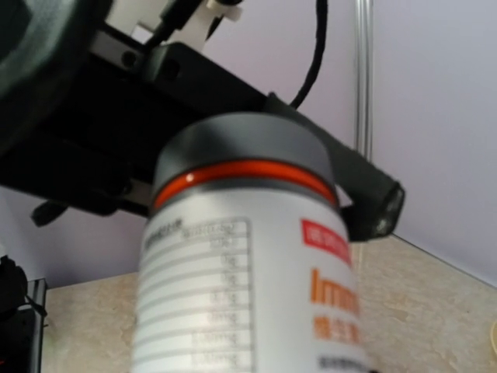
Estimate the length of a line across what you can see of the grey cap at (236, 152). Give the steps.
Physical span ≈ 4.2 cm
Endpoints: (160, 155), (325, 150)
Span in the image = √((325 − 160)² + (155 − 150)²) = 165 px
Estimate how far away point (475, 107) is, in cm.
63.3
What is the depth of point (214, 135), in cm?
8.9
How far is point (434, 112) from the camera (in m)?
0.722
